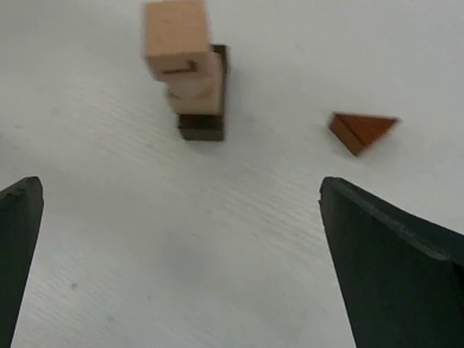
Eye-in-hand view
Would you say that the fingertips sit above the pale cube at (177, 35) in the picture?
No.
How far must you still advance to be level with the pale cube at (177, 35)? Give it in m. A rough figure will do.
Roughly 0.08 metres.
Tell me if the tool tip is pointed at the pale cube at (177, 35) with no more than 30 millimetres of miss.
yes
